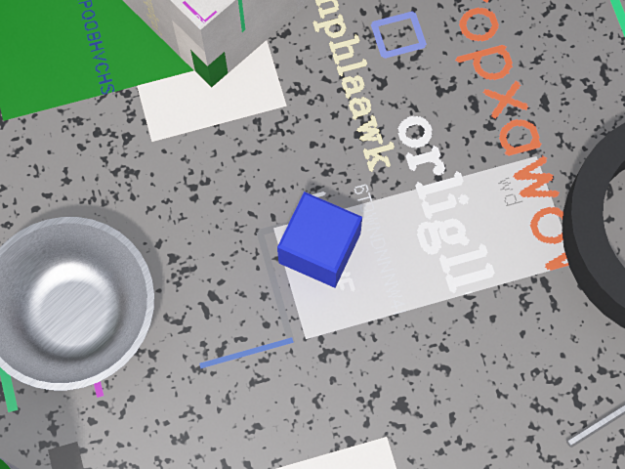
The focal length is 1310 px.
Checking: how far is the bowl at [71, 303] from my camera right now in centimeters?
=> 59.0
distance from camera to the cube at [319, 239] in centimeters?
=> 57.3
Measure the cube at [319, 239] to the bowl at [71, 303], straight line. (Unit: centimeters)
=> 11.7
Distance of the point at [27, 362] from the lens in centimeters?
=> 57.3
